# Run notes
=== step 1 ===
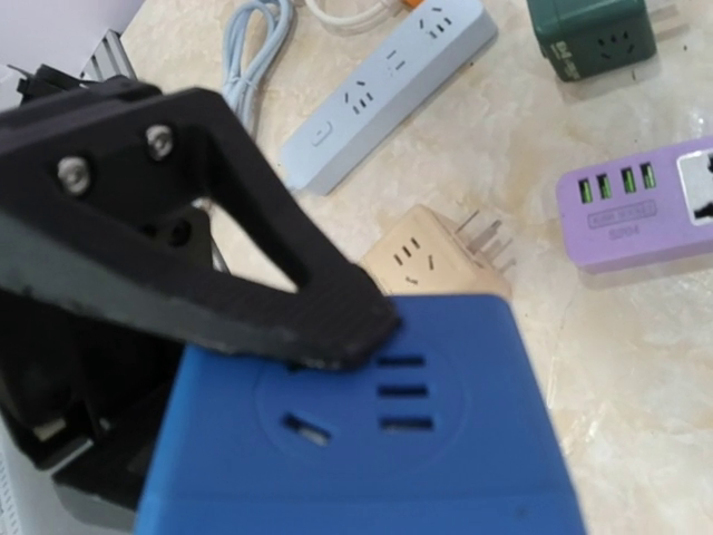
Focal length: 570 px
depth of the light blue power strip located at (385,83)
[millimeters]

Roughly 359 millimetres from the viewpoint.

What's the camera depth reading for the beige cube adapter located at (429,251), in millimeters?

Somewhere near 283 millimetres.

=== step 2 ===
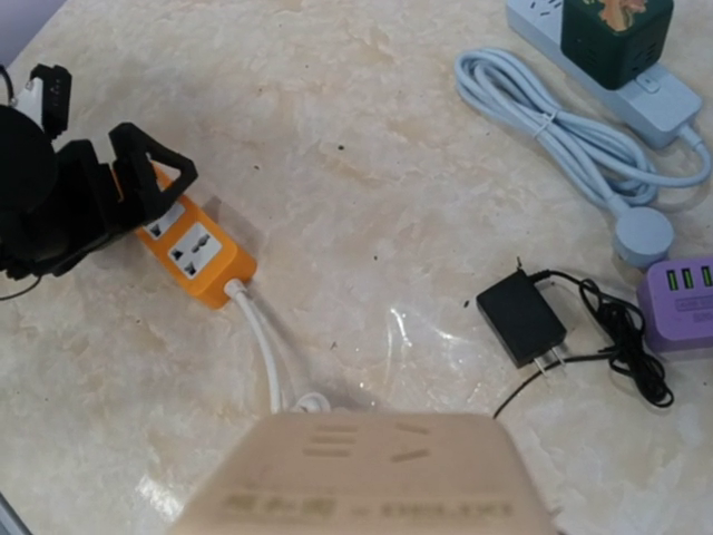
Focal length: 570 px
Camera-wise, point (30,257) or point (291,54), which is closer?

I'd say point (30,257).

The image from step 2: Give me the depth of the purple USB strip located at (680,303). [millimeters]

303 millimetres.

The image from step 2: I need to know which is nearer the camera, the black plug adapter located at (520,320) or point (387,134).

The black plug adapter located at (520,320), it seems.

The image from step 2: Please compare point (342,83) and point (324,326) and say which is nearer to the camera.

Point (324,326) is closest.

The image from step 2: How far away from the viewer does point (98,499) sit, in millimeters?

The depth is 384 millimetres.

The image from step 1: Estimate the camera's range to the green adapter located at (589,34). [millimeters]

About 261 millimetres.

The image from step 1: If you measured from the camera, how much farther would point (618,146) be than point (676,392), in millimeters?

39 millimetres, approximately.

